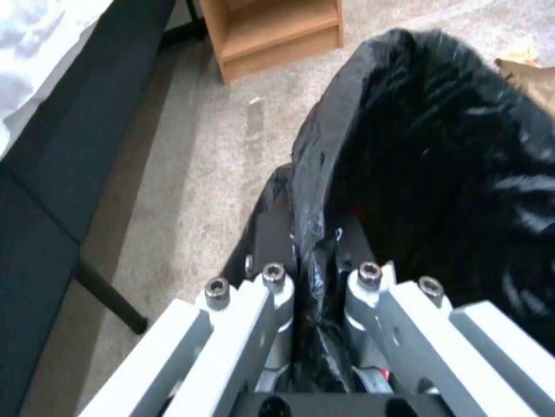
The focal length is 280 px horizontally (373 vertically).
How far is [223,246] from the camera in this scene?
0.584m

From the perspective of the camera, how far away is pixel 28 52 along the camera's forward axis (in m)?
0.307

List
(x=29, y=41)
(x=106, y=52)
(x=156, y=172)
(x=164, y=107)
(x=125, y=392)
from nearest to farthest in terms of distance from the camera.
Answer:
(x=125, y=392) < (x=29, y=41) < (x=106, y=52) < (x=156, y=172) < (x=164, y=107)

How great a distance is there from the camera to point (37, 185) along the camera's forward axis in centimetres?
34.8

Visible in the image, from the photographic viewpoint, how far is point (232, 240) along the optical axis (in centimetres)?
58.9

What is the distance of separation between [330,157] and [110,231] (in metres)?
0.726

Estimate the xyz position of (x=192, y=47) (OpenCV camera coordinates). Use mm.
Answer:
(-330, -476, 1123)

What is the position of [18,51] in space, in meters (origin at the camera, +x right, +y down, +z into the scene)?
(-0.268, -0.122, 0.294)

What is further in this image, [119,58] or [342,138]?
[119,58]

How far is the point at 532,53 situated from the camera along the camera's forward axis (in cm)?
57.0

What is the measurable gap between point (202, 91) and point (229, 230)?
1.570 ft

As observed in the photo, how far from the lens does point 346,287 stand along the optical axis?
10.1 centimetres

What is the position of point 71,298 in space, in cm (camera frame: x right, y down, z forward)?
(-44.6, 15.0, 61.4)

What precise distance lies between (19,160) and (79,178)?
87mm

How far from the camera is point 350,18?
0.946 m

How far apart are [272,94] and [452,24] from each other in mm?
534

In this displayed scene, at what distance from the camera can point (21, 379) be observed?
0.990ft

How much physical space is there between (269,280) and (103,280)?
18.24 inches

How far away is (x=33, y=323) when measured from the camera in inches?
12.64

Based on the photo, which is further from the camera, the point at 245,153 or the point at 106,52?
the point at 245,153

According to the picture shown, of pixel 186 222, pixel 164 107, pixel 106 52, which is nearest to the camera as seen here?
pixel 106 52

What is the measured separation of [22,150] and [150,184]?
415 mm
